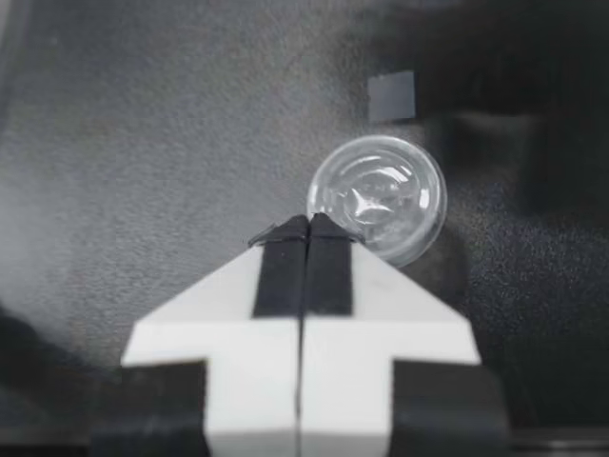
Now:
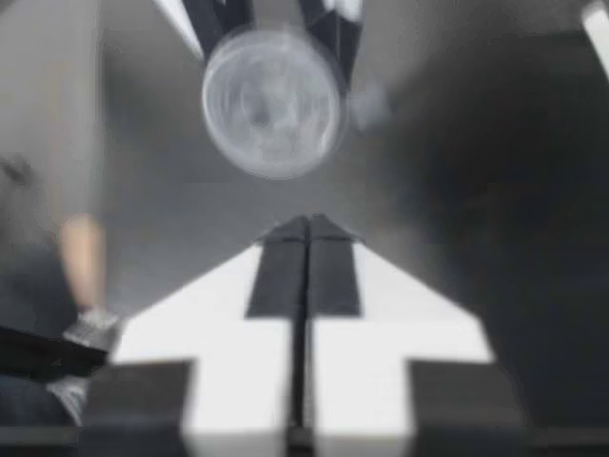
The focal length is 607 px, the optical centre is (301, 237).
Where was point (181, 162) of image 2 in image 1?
[120, 83]
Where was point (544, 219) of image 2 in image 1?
[590, 318]
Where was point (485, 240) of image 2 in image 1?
[509, 321]
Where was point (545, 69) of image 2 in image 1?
out of view
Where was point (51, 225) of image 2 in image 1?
out of view
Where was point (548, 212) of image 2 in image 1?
[597, 311]
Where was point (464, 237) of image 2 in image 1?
[483, 309]
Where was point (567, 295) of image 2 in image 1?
[599, 425]
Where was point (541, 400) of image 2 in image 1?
out of view
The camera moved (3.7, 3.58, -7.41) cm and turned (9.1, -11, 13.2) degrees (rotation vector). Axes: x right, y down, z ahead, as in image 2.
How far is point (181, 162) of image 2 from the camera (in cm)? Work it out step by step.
Same point in image 1: (120, 83)
Lens distortion: small
Without the rotation = (120, 83) rotated by (-9.1, 11, -13.2) degrees = (226, 215)
Disparity in y = 215 − 162 = 53 px
Pixels from centre = 215 − 237 = -22 px
Depth = (focal length × move down − pixels from centre × move ahead) ÷ disparity = (607 × 3.58 − (-22) × (-7.41)) ÷ 53 = (2173.06 − 163.02) ÷ 53 = 2010.04 ÷ 53 = 37.9 cm
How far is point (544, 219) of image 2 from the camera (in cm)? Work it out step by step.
Same point in image 1: (590, 318)
Lens distortion: small
Without the rotation = (590, 318) rotated by (-9.1, 11, -13.2) degrees = (785, 340)
Disparity in x = 785 − 544 = 241 px
Pixels from centre = 785 − 301 = 484 px
Depth = (focal length × move right − pixels from centre × move ahead) ÷ disparity = (607 × 3.7 − 484 × (-7.41)) ÷ 241 = (2245.9 − (-3586.44)) ÷ 241 = 5832.34 ÷ 241 = 24.2 cm
